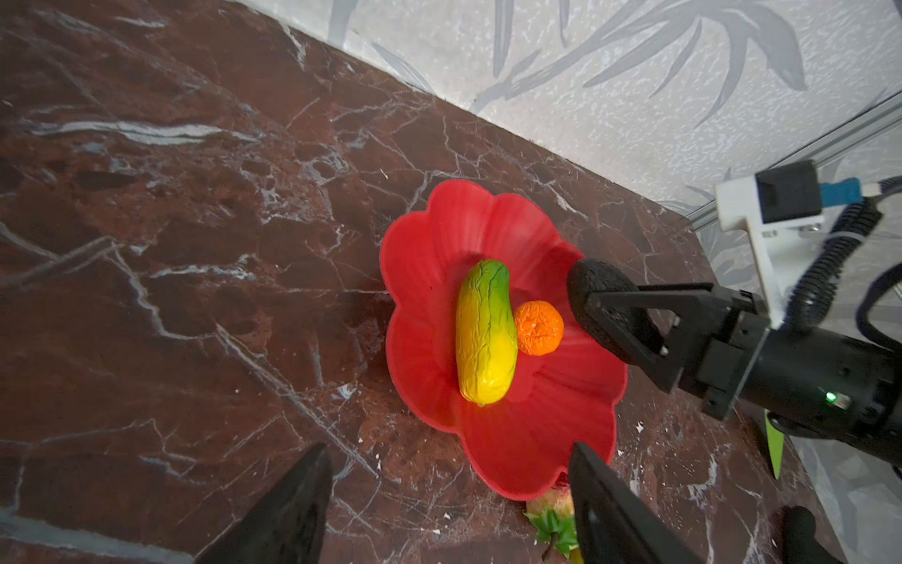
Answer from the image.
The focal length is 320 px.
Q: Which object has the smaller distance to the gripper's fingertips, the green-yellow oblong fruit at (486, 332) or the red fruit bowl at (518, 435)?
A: The green-yellow oblong fruit
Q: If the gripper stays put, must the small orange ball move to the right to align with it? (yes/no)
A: No
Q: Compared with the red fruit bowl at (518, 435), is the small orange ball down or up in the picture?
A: Up
